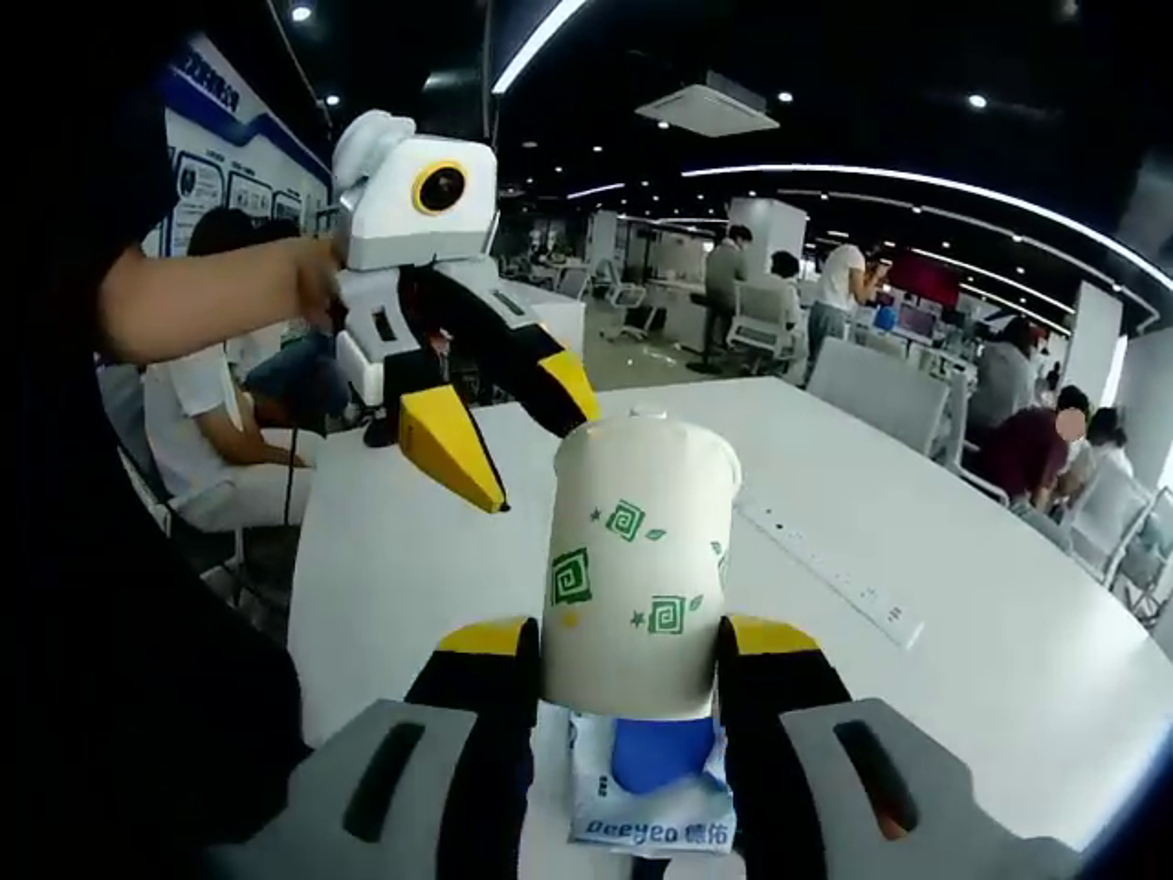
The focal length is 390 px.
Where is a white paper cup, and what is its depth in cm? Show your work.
Position in the image: (649, 484)
Edges: (551, 559), (723, 573)
Size in the image = √((723 - 551)² + (573 - 559)²) = 173 px
Real size ≈ 5.0 cm
Distance = focal length · real size / size in the image = 390 · 5.0 / 173 = 11.3 cm
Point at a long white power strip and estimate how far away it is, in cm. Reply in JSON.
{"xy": [873, 604], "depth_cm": 37.7}
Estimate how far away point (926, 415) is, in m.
0.92
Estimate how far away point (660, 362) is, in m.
4.00
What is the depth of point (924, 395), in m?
0.93
